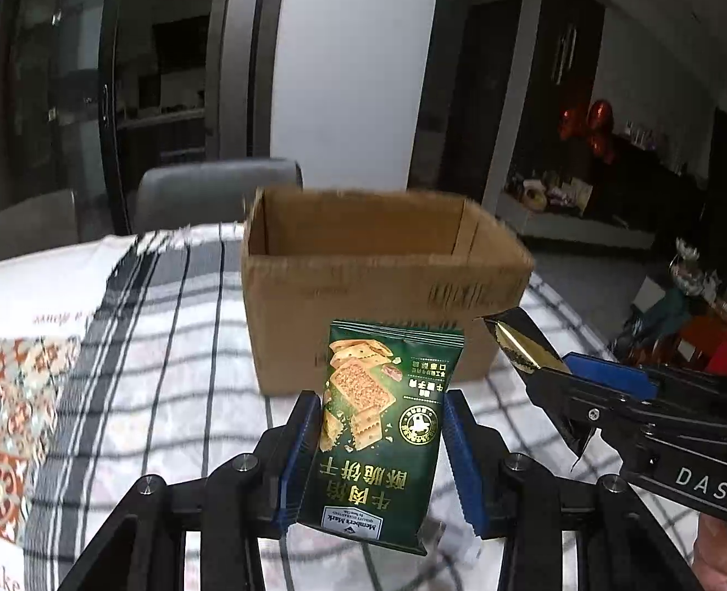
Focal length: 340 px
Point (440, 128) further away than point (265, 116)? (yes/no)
yes
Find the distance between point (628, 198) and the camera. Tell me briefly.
2.37 m.
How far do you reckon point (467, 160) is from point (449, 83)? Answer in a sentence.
The distance is about 0.94 m.
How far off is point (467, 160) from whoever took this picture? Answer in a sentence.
It's 2.91 m away.
